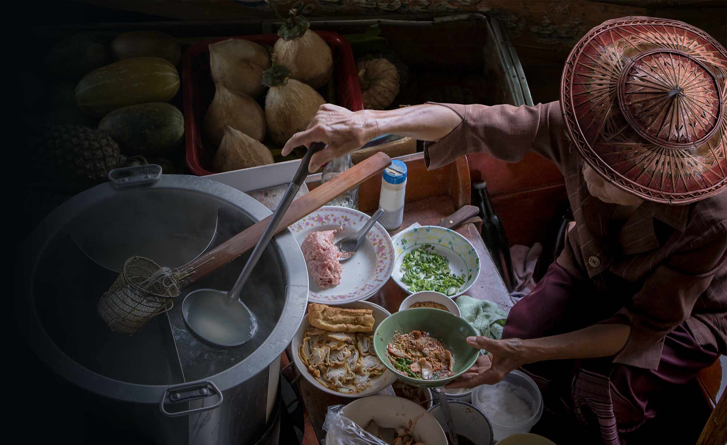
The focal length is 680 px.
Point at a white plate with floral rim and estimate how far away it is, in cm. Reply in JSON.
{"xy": [359, 264], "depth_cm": 132.6}
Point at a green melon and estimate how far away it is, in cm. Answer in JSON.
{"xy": [127, 85], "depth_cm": 136.9}
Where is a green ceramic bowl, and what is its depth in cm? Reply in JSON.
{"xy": [434, 328], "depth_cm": 120.4}
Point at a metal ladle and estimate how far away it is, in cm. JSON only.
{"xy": [228, 305], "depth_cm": 112.8}
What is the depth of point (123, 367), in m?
1.092
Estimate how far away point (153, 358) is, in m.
1.104
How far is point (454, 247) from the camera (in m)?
1.392
